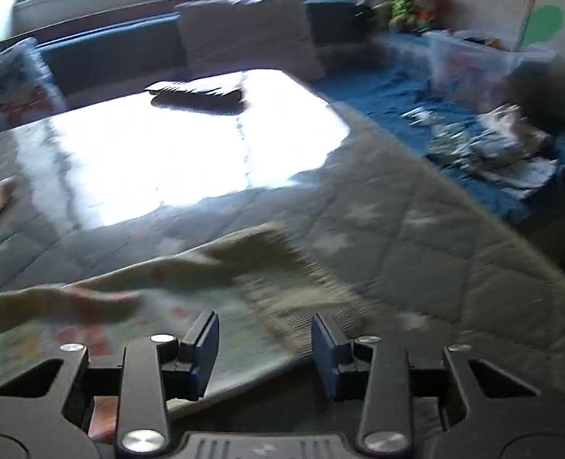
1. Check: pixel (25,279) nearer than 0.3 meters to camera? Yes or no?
yes
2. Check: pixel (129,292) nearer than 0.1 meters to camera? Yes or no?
no
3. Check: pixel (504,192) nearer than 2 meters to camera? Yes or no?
yes
